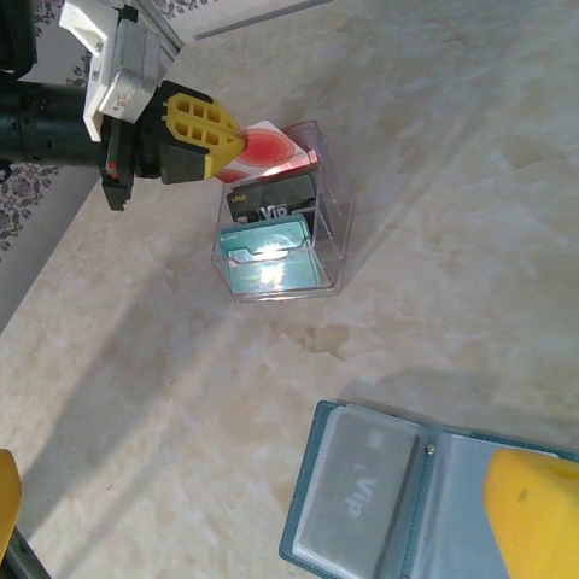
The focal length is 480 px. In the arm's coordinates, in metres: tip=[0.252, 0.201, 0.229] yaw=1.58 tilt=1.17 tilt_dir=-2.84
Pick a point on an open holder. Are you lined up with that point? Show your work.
Open holder: pixel (456, 493)
Where the gripper would land if it went straight down: (490, 570)
Error right in the image: about -0.006 m
Error up in the image: about 0.037 m
Image right, in the arm's axes = (cos(yaw), sin(yaw)) = (cos(1.58), sin(1.58)) = (-0.009, 1.000)
Image up, in the arm's axes = (-sin(yaw), cos(yaw)) = (-1.000, -0.009)
Move = error right * image right + error up * image up = -0.006 * (-0.009, 1.000) + 0.037 * (-1.000, -0.009) = (-0.037, -0.006) m
New position = tip + move = (0.252, 0.201) + (-0.037, -0.006) = (0.215, 0.195) m
Distance to move = sqrt((-0.037)^2 + (-0.006)^2) = 0.037 m
Lined up (within 0.02 m)? 0.037 >= 0.02, so no
